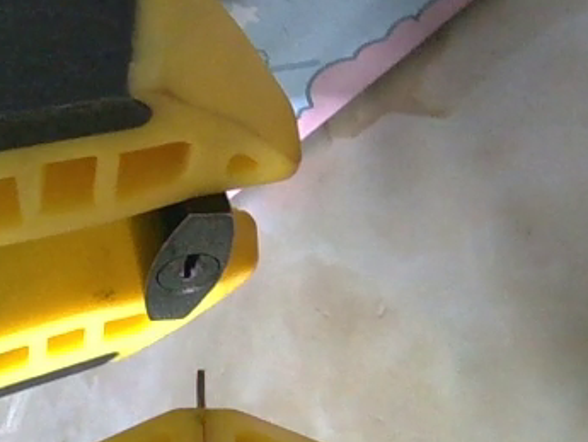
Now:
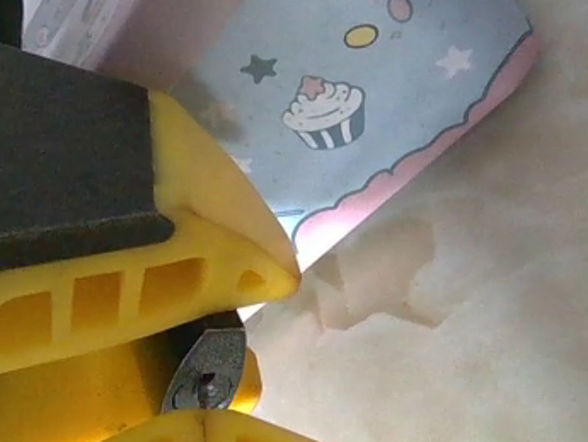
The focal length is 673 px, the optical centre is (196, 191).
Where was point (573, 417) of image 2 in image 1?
out of view
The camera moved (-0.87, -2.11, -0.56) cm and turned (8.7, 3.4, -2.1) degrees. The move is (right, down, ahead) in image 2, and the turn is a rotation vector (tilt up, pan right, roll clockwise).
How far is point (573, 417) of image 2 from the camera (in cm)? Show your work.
Match in image 1: out of view, so can't triangulate
Depth ≈ 11.0 cm
